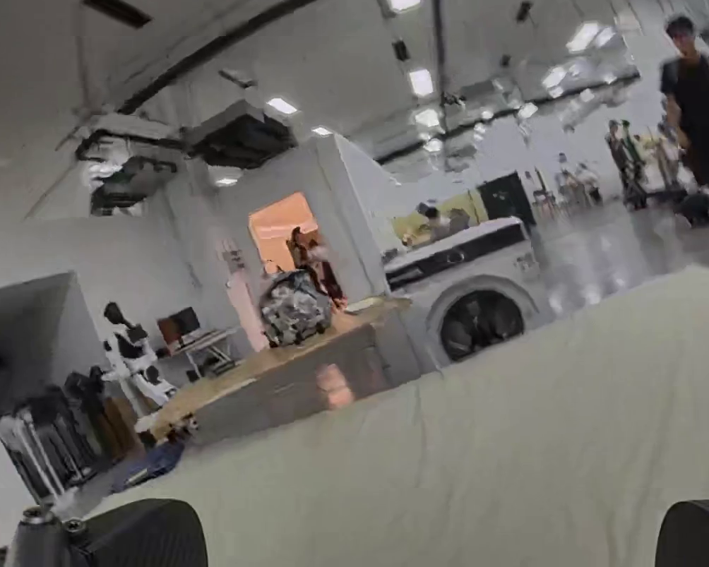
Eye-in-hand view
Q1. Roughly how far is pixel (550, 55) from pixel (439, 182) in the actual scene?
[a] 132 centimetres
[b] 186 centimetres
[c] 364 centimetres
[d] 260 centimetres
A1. [c] 364 centimetres

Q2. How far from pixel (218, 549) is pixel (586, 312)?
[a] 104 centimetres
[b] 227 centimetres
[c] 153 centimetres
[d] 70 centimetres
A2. [a] 104 centimetres

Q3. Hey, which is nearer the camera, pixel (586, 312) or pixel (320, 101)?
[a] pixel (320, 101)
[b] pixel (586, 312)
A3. [b] pixel (586, 312)

